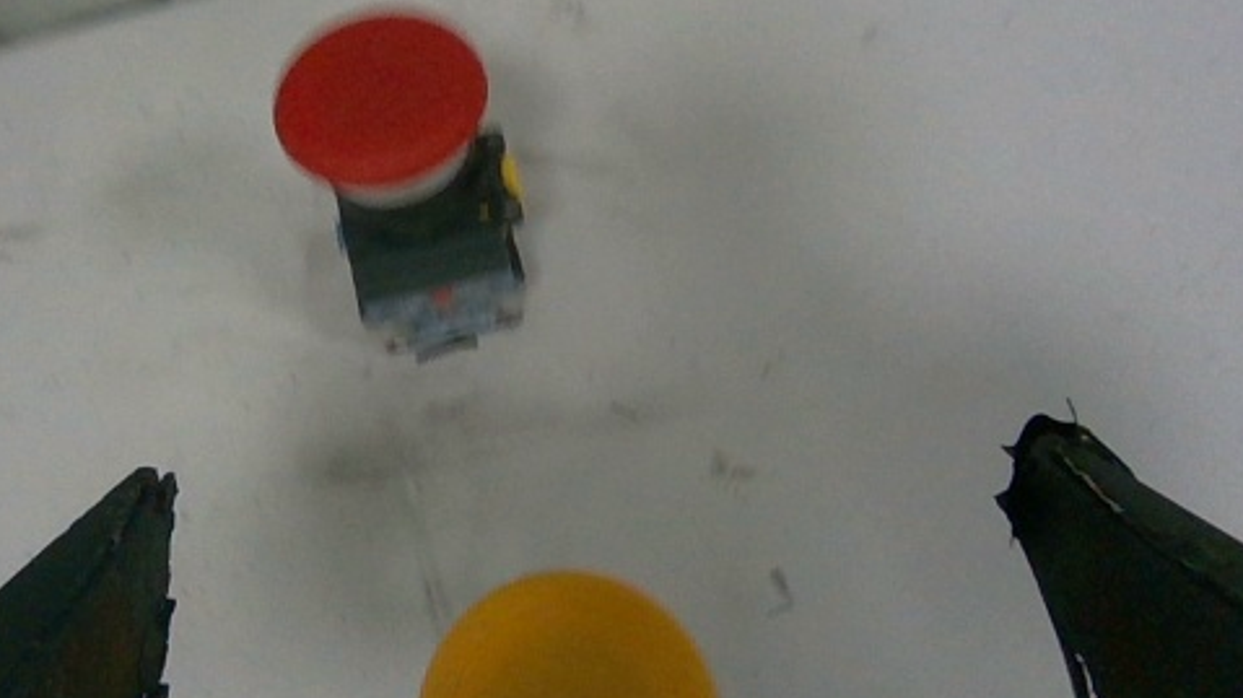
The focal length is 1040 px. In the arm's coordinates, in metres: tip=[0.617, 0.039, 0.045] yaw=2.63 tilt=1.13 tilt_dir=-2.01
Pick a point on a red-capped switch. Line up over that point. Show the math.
Red-capped switch: pixel (393, 125)
Where the gripper would land: (575, 589)
Gap right in the picture ≈ -0.027 m
Gap up in the picture ≈ 0.077 m
Picture right, in the arm's axes = (cos(yaw), sin(yaw)) = (cos(2.63), sin(2.63)) = (-0.872, 0.490)
Picture up, in the arm's axes = (-sin(yaw), cos(yaw)) = (-0.490, -0.872)
Move = gap right * picture right + gap up * picture up = -0.027 * (-0.872, 0.490) + 0.077 * (-0.490, -0.872) = (-0.014, -0.080) m
Target = tip + move = (0.617, 0.039) + (-0.014, -0.080) = (0.603, -0.041) m
Distance to move = sqrt((-0.014)^2 + (-0.080)^2) = 0.081 m
Lined up to begin with (within 0.02 m)? 0.081 >= 0.02, so no
